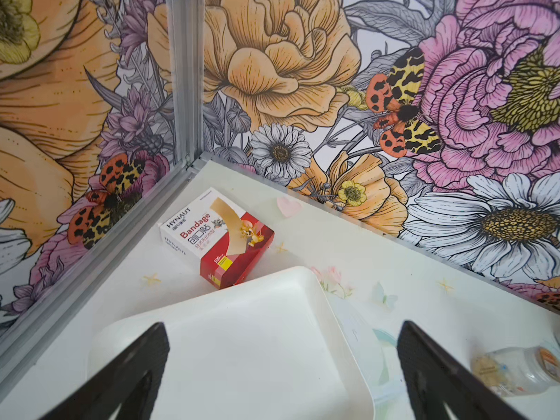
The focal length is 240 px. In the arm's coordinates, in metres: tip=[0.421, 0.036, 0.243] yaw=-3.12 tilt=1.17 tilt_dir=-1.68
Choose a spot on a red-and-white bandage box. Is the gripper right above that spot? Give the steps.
Red-and-white bandage box: pixel (219, 238)
Where the gripper would land: (227, 383)
Offset right in the picture ~ -0.039 m
Offset up in the picture ~ 0.157 m
Picture right, in the arm's axes = (cos(yaw), sin(yaw)) = (cos(-3.12), sin(-3.12)) = (-1.000, -0.022)
Picture up, in the arm's axes = (-sin(yaw), cos(yaw)) = (0.022, -1.000)
Move = offset right * picture right + offset up * picture up = -0.039 * (-1.000, -0.022) + 0.157 * (0.022, -1.000) = (0.042, -0.156) m
Target = tip + move = (0.421, 0.036) + (0.042, -0.156) = (0.463, -0.120) m
Distance to move = sqrt(0.042**2 + (-0.156)**2) = 0.162 m
Lined up (within 0.02 m)? 0.162 >= 0.02, so no
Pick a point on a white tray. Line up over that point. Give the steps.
White tray: pixel (261, 361)
Where the gripper would land: (227, 383)
Offset right in the picture ~ 0.038 m
Offset up in the picture ~ 0.022 m
Picture right, in the arm's axes = (cos(yaw), sin(yaw)) = (cos(-3.12), sin(-3.12)) = (-1.000, -0.022)
Picture up, in the arm's axes = (-sin(yaw), cos(yaw)) = (0.022, -1.000)
Move = offset right * picture right + offset up * picture up = 0.038 * (-1.000, -0.022) + 0.022 * (0.022, -1.000) = (-0.038, -0.023) m
Target = tip + move = (0.421, 0.036) + (-0.038, -0.023) = (0.383, 0.013) m
Distance to move = sqrt((-0.038)**2 + (-0.023)**2) = 0.044 m
Already lined up (within 0.02 m)? 0.044 >= 0.02, so no
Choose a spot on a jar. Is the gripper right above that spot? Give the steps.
Jar: pixel (516, 371)
Where the gripper would land: (227, 383)
Offset right in the picture ~ 0.371 m
Offset up in the picture ~ 0.014 m
Picture right, in the arm's axes = (cos(yaw), sin(yaw)) = (cos(-3.12), sin(-3.12)) = (-1.000, -0.022)
Picture up, in the arm's axes = (-sin(yaw), cos(yaw)) = (0.022, -1.000)
Move = offset right * picture right + offset up * picture up = 0.371 * (-1.000, -0.022) + 0.014 * (0.022, -1.000) = (-0.371, -0.022) m
Target = tip + move = (0.421, 0.036) + (-0.371, -0.022) = (0.050, 0.014) m
Distance to move = sqrt((-0.371)**2 + (-0.022)**2) = 0.372 m
Lined up (within 0.02 m)? 0.372 >= 0.02, so no
